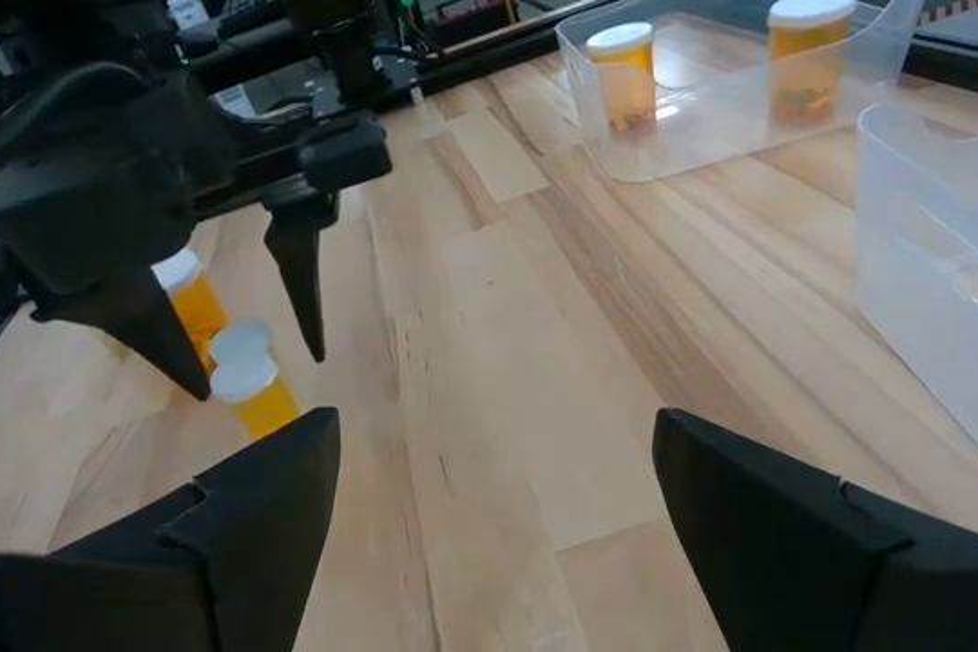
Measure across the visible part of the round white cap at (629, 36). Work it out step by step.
True size ≈ 4.3 cm
Edges: (588, 47), (652, 30)
Apparent size = √((652 - 588)² + (47 - 30)²) = 66 px
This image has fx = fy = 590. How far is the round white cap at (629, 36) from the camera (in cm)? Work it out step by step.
Depth = focal length × true size / apparent size = 590 × 4.3 / 66 = 38.4 cm
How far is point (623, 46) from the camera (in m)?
0.38
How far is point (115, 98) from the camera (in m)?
0.19
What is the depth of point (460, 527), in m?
0.23
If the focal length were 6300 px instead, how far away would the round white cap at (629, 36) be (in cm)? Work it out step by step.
Depth = focal length × true size / apparent size = 6300 × 4.3 / 66 = 410.5 cm
